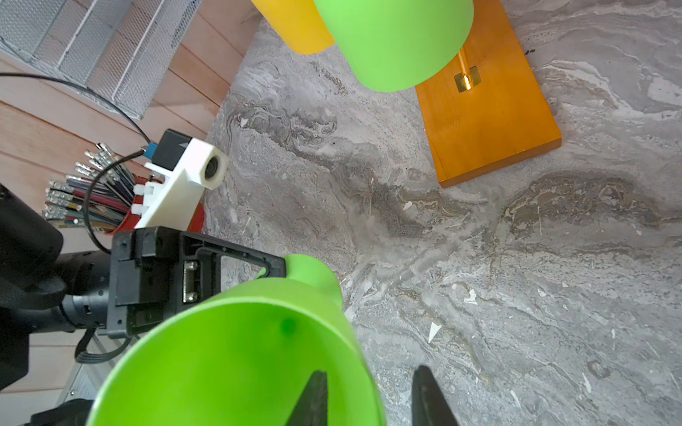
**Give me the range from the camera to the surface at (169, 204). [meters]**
0.247 m.

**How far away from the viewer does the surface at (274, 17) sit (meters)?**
About 0.234 m.

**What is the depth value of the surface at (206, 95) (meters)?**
0.717 m or so.

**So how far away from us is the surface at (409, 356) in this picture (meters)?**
0.316 m from the camera.

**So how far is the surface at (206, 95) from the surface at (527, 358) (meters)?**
Just about 0.740 m.

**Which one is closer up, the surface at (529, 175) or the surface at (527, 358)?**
Going with the surface at (527, 358).

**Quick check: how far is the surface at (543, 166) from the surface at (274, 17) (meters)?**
0.274 m

